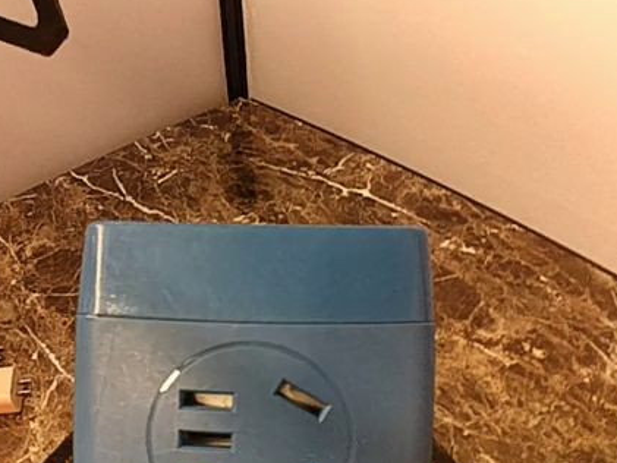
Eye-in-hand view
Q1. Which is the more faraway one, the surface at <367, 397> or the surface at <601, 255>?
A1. the surface at <601, 255>

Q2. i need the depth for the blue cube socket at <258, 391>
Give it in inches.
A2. 2.9 in

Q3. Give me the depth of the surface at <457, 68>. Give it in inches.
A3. 23.8 in

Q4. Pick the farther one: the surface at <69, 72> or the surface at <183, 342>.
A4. the surface at <69, 72>

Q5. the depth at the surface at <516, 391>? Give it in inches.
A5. 16.6 in

